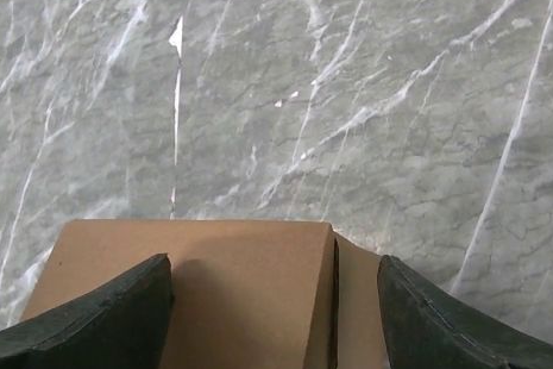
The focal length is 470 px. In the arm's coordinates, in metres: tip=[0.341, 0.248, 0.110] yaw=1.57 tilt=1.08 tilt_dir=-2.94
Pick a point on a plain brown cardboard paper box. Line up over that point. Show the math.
Plain brown cardboard paper box: at (275, 295)
Where the gripper would land: (274, 268)
Offset right in the image ≈ 0.003 m
Offset up in the image ≈ -0.009 m
Image right, in the arm's axes = (cos(yaw), sin(yaw)) = (cos(1.57), sin(1.57)) = (0.001, 1.000)
Image up, in the arm's axes = (-sin(yaw), cos(yaw)) = (-1.000, 0.001)
Move = offset right * image right + offset up * image up = 0.003 * (0.001, 1.000) + (-0.009) * (-1.000, 0.001) = (0.009, 0.003) m
New position = tip + move = (0.341, 0.248) + (0.009, 0.003) = (0.350, 0.251) m
Length of the move = sqrt(0.009^2 + 0.003^2) = 0.009 m
Lined up before the move (within 0.02 m)? 0.009 < 0.02, so yes
